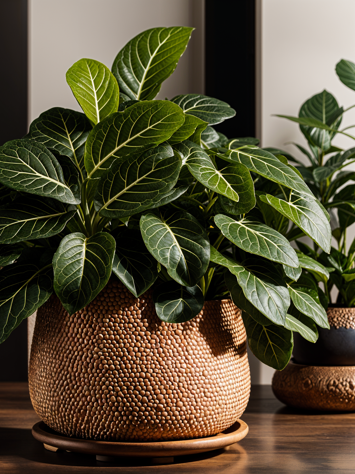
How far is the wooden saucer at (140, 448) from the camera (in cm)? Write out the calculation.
Endpoints: (32, 436), (247, 433)
Actual size ~ 26.5 cm
Size in pixels = sqrt((247 - 32)**2 + (436 - 433)**2) = 215 px
Focal length ~ 1210 px
Depth = focal length * actual size / size in pixels = 1210 * 26.5 / 215 = 149.1 cm
